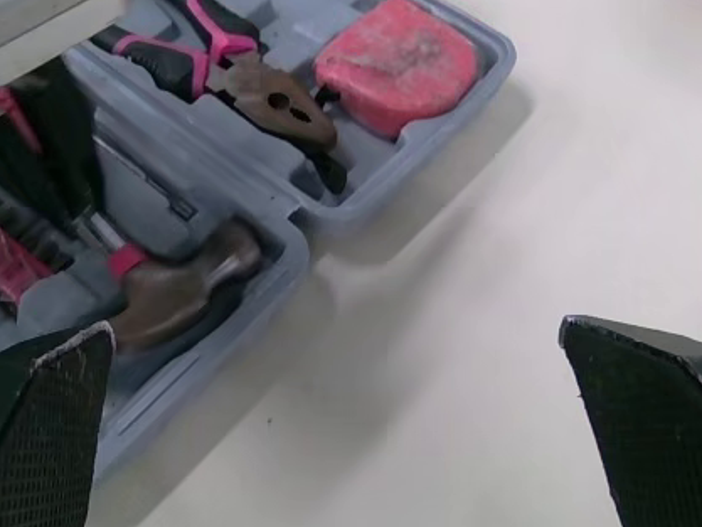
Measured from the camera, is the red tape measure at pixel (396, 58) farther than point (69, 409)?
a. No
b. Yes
b
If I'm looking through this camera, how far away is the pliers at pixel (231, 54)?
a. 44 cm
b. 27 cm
b
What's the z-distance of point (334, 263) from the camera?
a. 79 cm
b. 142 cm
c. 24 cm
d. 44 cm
c
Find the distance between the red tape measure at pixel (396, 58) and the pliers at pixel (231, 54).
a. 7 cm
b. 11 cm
a
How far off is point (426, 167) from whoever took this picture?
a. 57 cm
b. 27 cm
b
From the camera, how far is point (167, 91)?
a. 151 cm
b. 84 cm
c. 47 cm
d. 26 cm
d
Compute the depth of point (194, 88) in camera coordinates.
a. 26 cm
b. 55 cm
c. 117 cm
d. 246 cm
a
